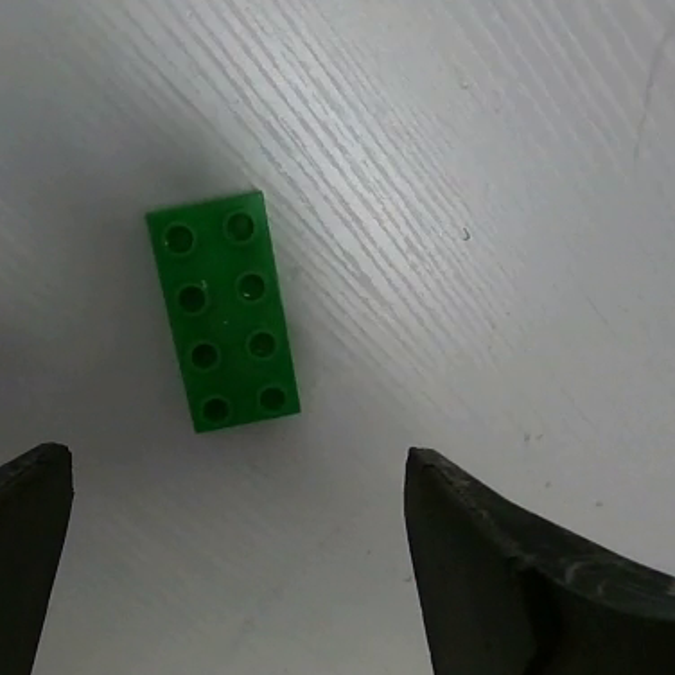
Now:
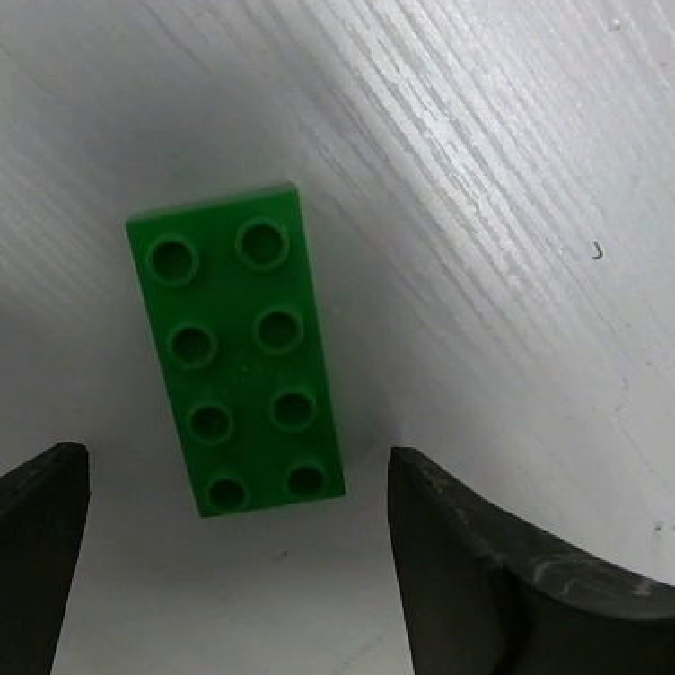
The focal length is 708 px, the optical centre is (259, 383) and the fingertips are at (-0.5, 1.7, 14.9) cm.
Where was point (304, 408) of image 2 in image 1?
[270, 344]
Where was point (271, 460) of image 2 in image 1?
[248, 383]
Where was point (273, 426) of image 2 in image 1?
[249, 357]
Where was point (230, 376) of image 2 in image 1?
[218, 321]
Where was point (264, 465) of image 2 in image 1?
[243, 387]
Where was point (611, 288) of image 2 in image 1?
[476, 260]
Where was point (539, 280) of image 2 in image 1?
[428, 255]
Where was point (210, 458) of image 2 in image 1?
[204, 383]
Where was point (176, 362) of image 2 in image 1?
[181, 312]
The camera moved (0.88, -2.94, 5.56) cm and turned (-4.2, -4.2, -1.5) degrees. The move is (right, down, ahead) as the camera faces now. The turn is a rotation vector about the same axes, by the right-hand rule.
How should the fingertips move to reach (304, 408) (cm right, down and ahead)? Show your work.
Match in image 1: (270, 344)
Lens distortion: small
Corrected for the turn = (270, 344) rotated by (4.2, 4.2, 1.5) degrees = (324, 292)
Disparity in y = 292 - 408 = -116 px
Pixels from centre = 292 - 383 = -91 px
Depth = (focal length * move down - pixels from centre * move ahead) / disparity = (708 * (-2.94) - (-91) * 5.56) / (-116) = (-2081.52 - (-505.96)) / (-116) = -1575.56 / (-116) = 13.6 cm
Right of the camera = (x - centre x) * depth / focal length = (304 - 259) * 13.6 / 708 = 0.9 cm
Down from the camera = (y - centre y) * depth / focal length = (408 - 383) * 13.6 / 708 = 0.5 cm
From the fingertips = (right, down, depth) - fingertips = (0.9, 0.5, 13.6) - (-0.5, 1.7, 14.9) = (1.4, -1.2, -1.3) cm
If I closed now, would that point be between the fingertips? no
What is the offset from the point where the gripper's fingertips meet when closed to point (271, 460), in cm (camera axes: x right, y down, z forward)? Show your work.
Match in image 1: (248, 383)
Lens distortion: small
Corrected for the turn = (248, 383) rotated by (4.2, 4.2, 1.5) degrees = (301, 331)
Disparity in y = 331 - 460 = -129 px
Pixels from centre = 331 - 383 = -52 px
Depth = (focal length * move down - pixels from centre * move ahead) / disparity = (708 * (-2.94) - (-52) * 5.56) / (-129) = (-2081.52 - (-289.12)) / (-129) = -1792.4 / (-129) = 13.9 cm
Right of the camera = (x - centre x) * depth / focal length = (271 - 259) * 13.9 / 708 = 0.2 cm
Down from the camera = (y - centre y) * depth / focal length = (460 - 383) * 13.9 / 708 = 1.5 cm
From the fingertips = (right, down, depth) - fingertips = (0.2, 1.5, 13.9) - (-0.5, 1.7, 14.9) = (0.7, -0.2, -1.0) cm
If I closed now, would that point be between the fingertips? yes
